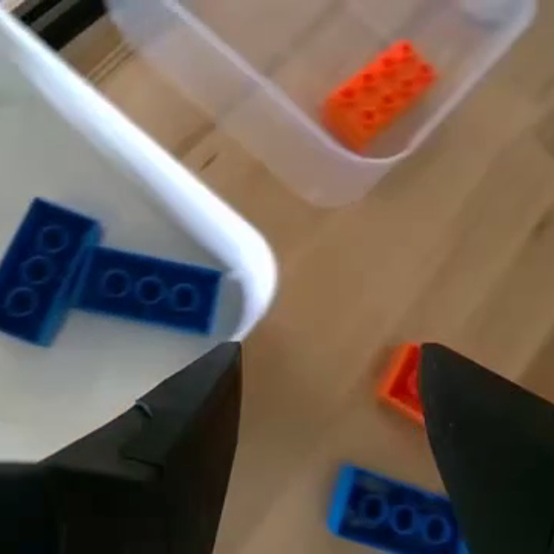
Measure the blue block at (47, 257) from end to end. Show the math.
Physical size ≈ 6.2 cm
Endpoints: (10, 334), (71, 211)
Size in pixels = √((71 - 10)² + (334 - 211)²) = 137 px
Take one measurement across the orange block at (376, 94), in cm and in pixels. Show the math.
Physical size ≈ 3.2 cm
Endpoints: (357, 72), (396, 116)
Size in pixels = √((396 - 357)² + (116 - 72)²) = 59 px
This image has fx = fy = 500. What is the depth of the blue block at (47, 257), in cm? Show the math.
Distance from the camera = focal length × physical size / size in pixels = 500 × 6.2 / 137 = 22.6 cm
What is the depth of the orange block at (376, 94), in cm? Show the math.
Distance from the camera = focal length × physical size / size in pixels = 500 × 3.2 / 59 = 27.1 cm
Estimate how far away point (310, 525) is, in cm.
24.7
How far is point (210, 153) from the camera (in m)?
0.281
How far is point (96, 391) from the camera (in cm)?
24.3
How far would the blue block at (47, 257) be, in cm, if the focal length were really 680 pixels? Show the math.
Distance from the camera = focal length × physical size / size in pixels = 680 × 6.2 / 137 = 30.8 cm
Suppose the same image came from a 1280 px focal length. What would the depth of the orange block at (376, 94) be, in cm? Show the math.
Distance from the camera = focal length × physical size / size in pixels = 1280 × 3.2 / 59 = 69.4 cm
